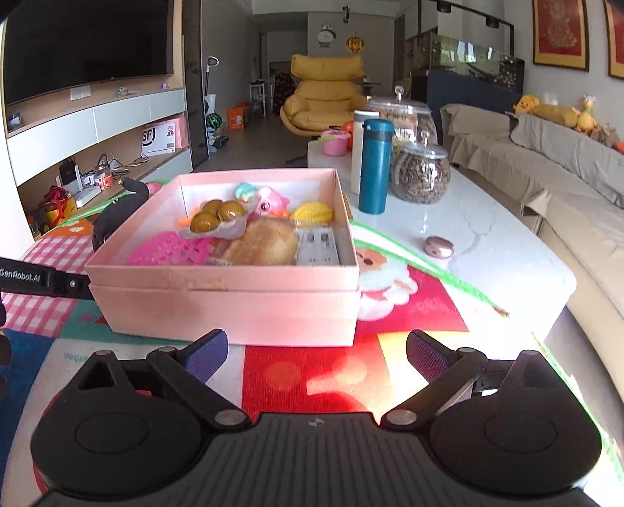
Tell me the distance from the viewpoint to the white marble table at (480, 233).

59.8 cm.

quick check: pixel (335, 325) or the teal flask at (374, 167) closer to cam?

Pixel (335, 325).

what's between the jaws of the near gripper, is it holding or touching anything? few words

nothing, not holding anything

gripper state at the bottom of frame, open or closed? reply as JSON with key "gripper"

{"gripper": "open"}

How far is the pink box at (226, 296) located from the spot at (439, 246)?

43.7 cm.

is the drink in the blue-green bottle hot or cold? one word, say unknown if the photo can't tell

unknown

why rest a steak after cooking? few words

so it keeps its juices

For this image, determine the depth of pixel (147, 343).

19.4 cm.

